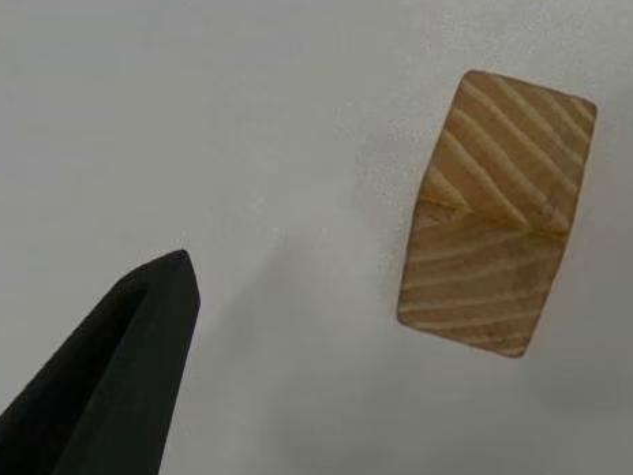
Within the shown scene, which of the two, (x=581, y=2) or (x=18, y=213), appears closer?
(x=581, y=2)

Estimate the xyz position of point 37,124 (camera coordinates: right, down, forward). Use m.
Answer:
(-0.050, -0.020, 0.176)

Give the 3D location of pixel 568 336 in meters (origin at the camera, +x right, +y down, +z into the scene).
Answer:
(0.046, 0.018, 0.156)

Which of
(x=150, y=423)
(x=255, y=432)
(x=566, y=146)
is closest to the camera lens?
(x=150, y=423)

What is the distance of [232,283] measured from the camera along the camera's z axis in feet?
0.55

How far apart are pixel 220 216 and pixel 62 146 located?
1.26 inches

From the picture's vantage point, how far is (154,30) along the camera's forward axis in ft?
0.56

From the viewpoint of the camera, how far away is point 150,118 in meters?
0.17

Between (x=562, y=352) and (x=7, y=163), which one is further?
(x=7, y=163)

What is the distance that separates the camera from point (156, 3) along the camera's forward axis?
0.17 meters

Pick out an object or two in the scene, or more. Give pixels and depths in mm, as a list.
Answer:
- triangular building block (497, 212): 135 mm

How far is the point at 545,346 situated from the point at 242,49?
0.08 m

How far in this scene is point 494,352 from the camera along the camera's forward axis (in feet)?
0.52

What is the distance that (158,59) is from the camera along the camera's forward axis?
170 millimetres

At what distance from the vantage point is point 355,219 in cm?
16.4

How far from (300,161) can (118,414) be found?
8.0 cm

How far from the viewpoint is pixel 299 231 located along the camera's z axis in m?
0.17

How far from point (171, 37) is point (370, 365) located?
6.9 cm
